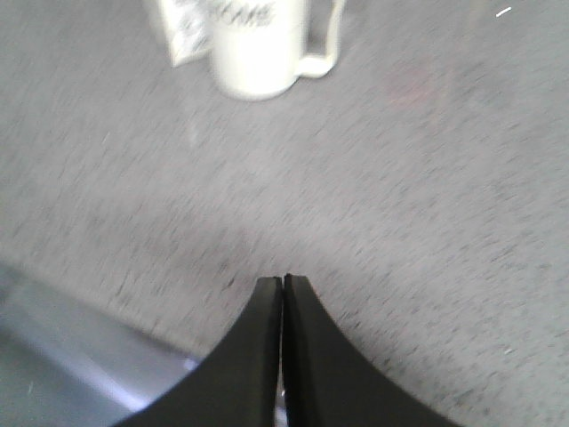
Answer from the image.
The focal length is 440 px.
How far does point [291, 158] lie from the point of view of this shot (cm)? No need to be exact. 33
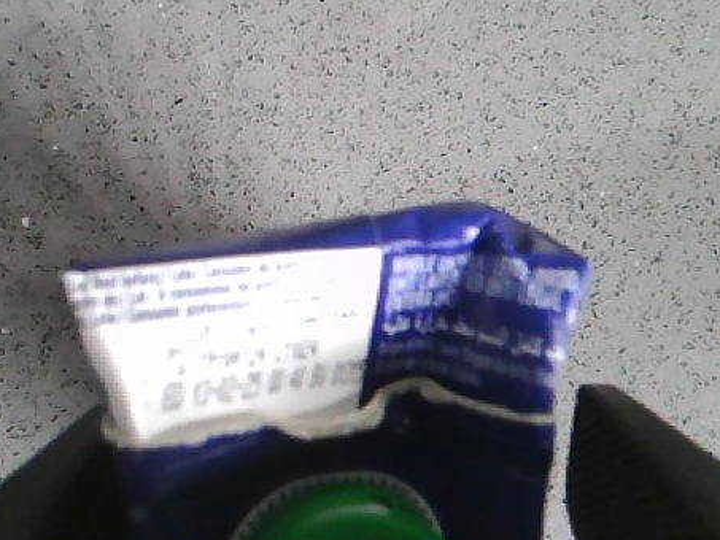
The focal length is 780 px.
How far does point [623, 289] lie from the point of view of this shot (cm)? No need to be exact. 33
